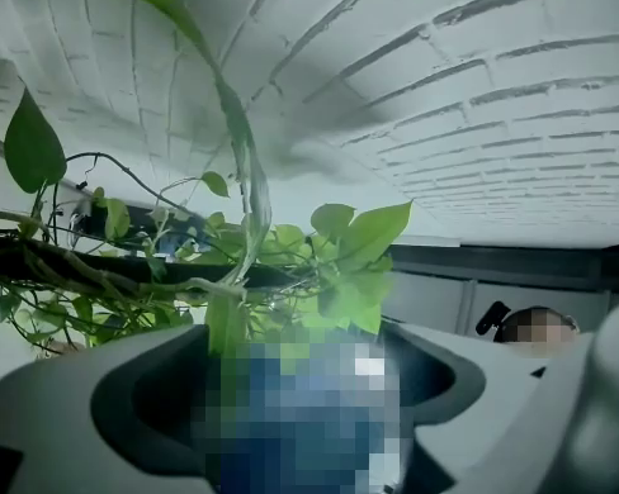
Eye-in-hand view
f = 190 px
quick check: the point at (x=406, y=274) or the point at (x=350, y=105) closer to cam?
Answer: The point at (x=350, y=105).
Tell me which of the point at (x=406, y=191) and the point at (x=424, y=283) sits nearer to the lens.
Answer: The point at (x=406, y=191).
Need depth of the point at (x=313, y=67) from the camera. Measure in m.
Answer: About 0.189 m.
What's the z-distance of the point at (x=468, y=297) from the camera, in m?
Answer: About 1.614 m.
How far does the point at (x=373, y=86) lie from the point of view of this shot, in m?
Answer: About 0.210 m.
